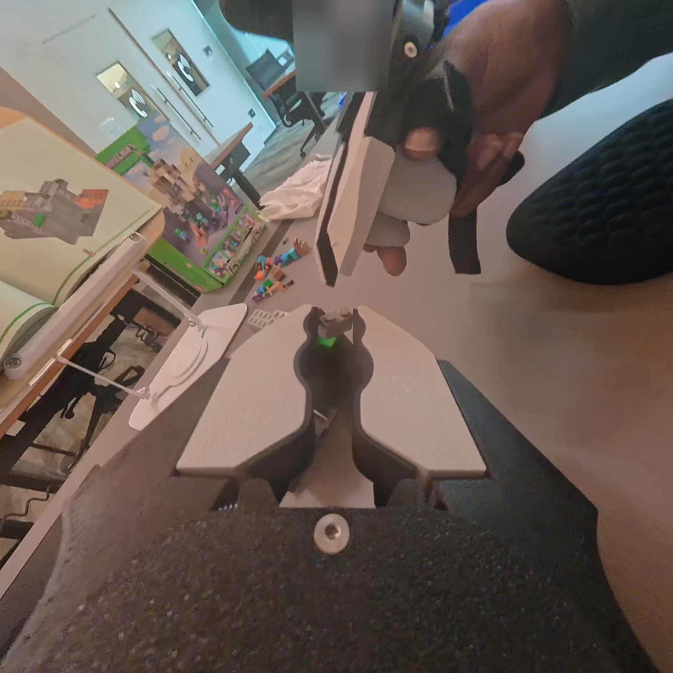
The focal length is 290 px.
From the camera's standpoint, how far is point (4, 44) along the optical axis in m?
3.067

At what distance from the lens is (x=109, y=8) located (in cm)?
373.3

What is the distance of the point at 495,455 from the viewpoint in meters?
0.067

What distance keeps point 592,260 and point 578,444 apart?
0.409ft

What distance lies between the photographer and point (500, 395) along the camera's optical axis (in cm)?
19.9

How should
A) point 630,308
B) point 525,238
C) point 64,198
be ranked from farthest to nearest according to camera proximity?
point 64,198
point 525,238
point 630,308

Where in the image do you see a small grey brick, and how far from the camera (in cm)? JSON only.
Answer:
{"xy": [335, 319], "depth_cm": 13.3}

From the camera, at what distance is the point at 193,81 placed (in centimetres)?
461.9

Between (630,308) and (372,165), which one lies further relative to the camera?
(630,308)

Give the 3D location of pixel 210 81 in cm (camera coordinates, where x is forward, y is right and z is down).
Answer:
(481.8, -210.5, -425.7)

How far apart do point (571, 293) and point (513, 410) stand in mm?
98

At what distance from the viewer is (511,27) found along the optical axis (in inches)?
5.78

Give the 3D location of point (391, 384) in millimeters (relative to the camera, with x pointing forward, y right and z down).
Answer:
(85, 16, 14)

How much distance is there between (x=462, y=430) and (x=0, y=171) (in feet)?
1.756

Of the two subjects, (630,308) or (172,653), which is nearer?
(172,653)

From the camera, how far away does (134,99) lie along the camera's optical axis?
159.24 inches

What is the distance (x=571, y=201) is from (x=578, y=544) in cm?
27.1

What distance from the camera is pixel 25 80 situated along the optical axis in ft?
10.481

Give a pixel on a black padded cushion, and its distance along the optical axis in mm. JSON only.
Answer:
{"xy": [613, 192], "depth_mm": 216}

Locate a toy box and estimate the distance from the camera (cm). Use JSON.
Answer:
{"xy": [198, 215], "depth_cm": 55.1}
